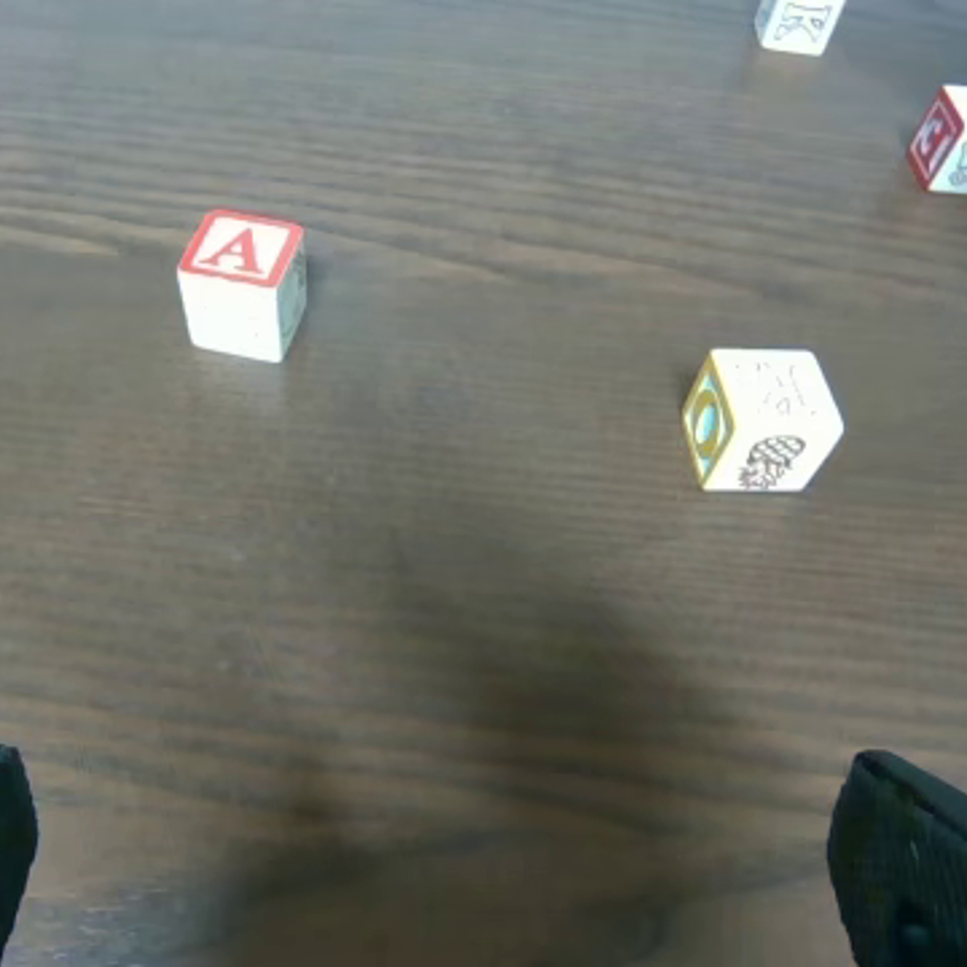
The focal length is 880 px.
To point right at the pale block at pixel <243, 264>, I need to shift 5.3 centimeters left and 1.9 centimeters up.
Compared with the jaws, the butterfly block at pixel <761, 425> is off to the right.
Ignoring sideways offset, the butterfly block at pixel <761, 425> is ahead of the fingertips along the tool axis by 14.3 centimeters.
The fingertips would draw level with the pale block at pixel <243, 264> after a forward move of 18.3 centimeters.
